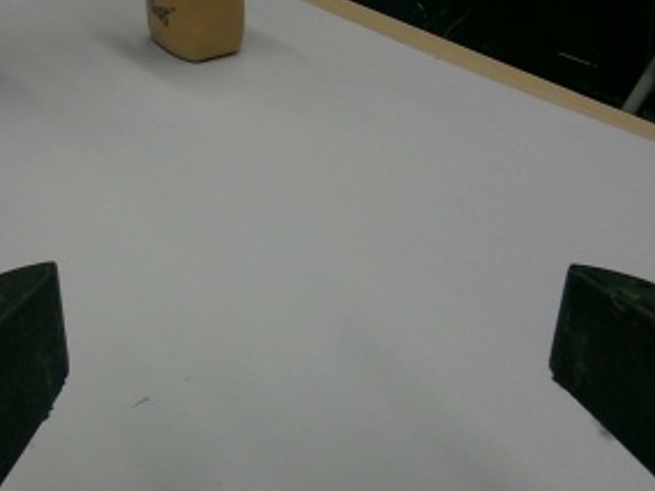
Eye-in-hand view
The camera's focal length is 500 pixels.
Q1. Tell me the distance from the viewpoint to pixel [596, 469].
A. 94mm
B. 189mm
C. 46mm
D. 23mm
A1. B. 189mm

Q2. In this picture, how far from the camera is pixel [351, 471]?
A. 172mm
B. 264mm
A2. A. 172mm

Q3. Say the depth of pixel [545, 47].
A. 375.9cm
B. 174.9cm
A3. B. 174.9cm

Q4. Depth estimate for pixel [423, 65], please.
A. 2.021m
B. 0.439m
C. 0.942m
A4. B. 0.439m

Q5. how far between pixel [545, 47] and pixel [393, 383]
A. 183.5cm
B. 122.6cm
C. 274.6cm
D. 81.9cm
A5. A. 183.5cm

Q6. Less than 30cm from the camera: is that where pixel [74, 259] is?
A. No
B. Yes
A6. B. Yes

